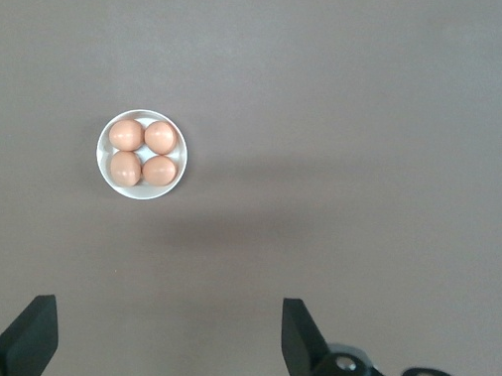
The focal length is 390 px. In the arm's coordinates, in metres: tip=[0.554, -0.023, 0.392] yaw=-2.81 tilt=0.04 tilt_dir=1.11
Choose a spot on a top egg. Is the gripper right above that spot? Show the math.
Top egg: pixel (127, 131)
Going straight down, the gripper lands at: (195, 170)
Offset right in the picture ≈ -0.086 m
Offset up in the picture ≈ 0.058 m
Picture right, in the arm's axes = (cos(yaw), sin(yaw)) = (cos(-2.81), sin(-2.81)) = (-0.946, -0.326)
Picture up, in the arm's axes = (-sin(yaw), cos(yaw)) = (0.326, -0.946)
Move = offset right × picture right + offset up × picture up = -0.086 × (-0.946, -0.326) + 0.058 × (0.326, -0.946) = (0.100, -0.027) m
New position = tip + move = (0.554, -0.023) + (0.100, -0.027) = (0.654, -0.050) m
Distance to move = √(0.100² + (-0.027)²) = 0.104 m
Lined up (within 0.02 m)? 0.104 ≥ 0.02, so no
